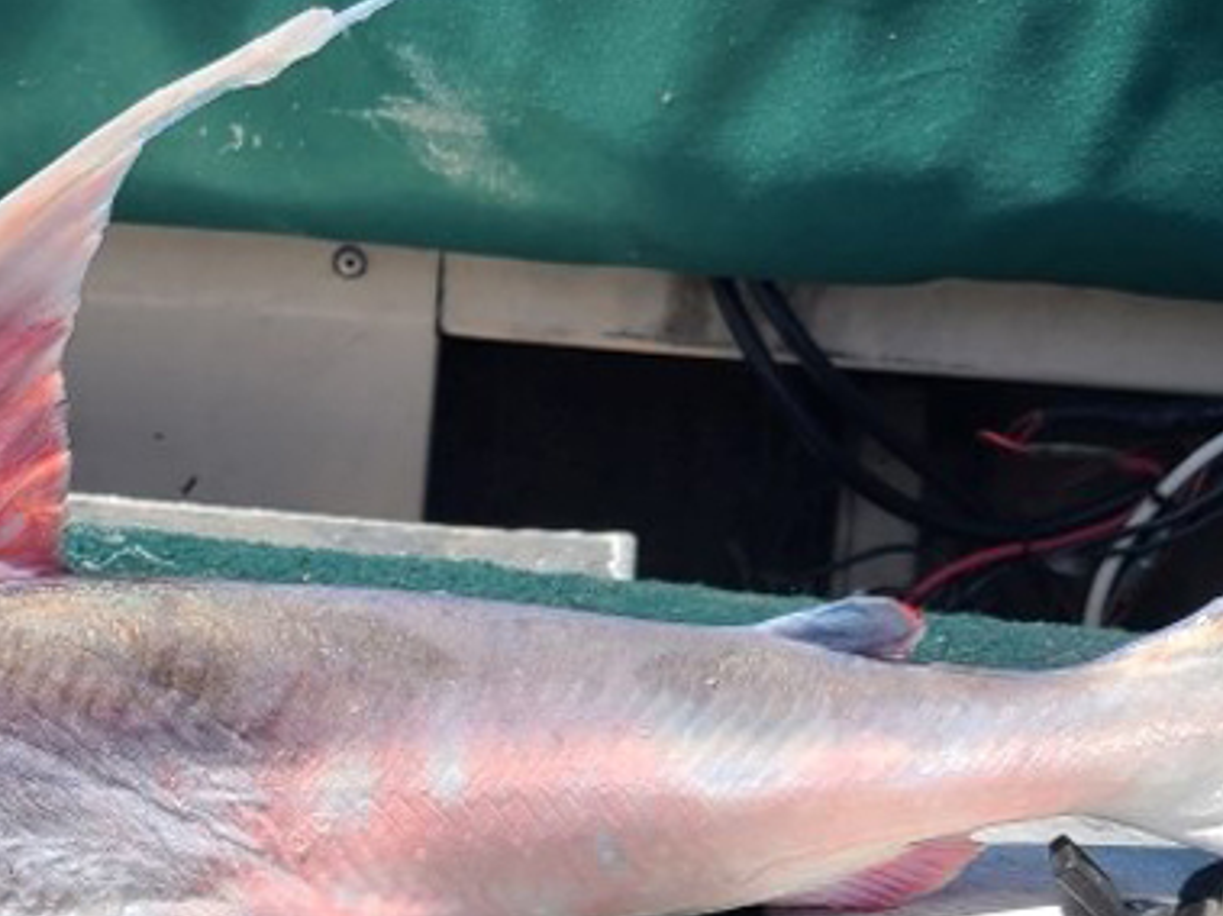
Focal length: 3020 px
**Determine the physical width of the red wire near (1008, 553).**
0.003 metres.

